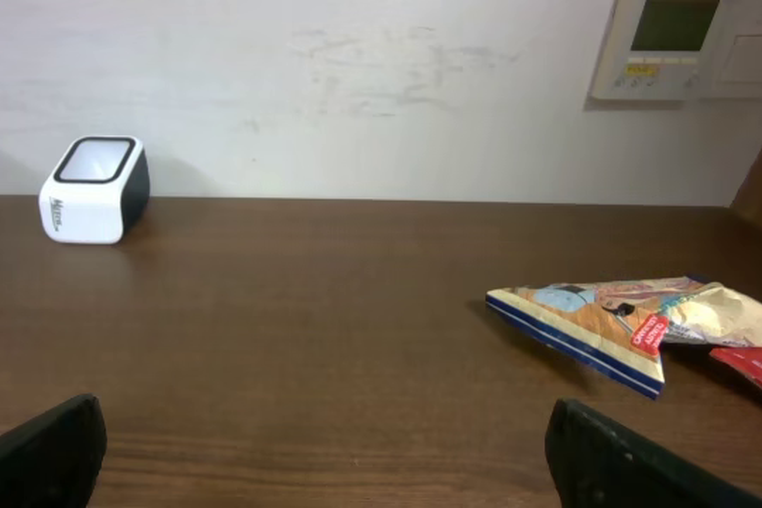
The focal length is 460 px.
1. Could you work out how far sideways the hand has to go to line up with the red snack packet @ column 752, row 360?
right: 29.8 centimeters
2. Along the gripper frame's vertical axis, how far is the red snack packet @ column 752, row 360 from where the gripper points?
down: 12.9 centimeters
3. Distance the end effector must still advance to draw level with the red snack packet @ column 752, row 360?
18.7 centimeters
